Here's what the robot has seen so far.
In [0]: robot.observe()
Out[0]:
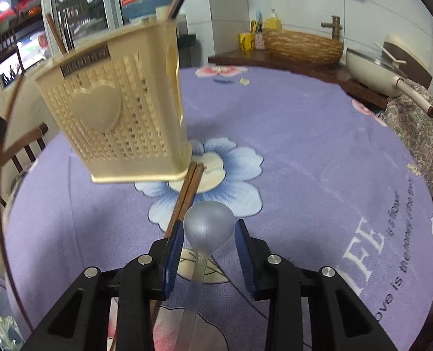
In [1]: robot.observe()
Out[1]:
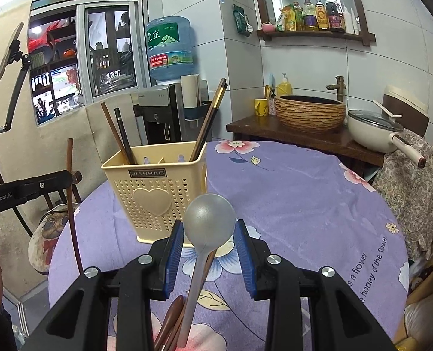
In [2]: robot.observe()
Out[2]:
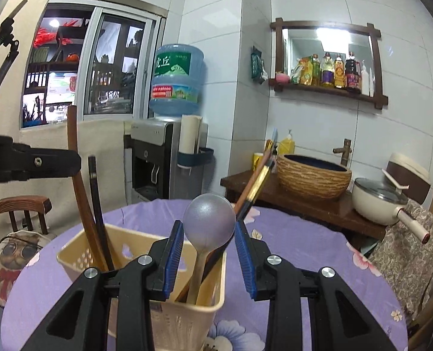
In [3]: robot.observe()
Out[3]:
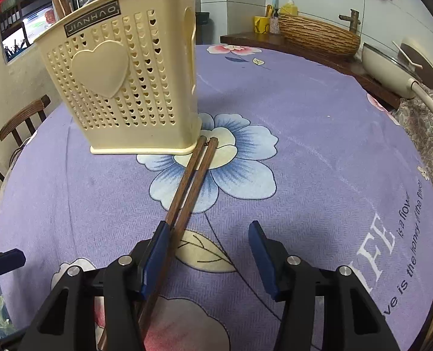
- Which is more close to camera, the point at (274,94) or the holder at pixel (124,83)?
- The holder at pixel (124,83) is nearer the lens.
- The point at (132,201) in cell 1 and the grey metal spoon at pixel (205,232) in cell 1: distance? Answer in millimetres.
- I'd say 169 mm.
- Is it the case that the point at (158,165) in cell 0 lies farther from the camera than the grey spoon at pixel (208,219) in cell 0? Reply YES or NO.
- YES
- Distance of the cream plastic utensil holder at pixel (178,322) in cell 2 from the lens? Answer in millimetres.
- 107 mm or so.
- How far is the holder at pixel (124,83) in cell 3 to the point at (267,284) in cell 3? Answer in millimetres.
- Approximately 162 mm.
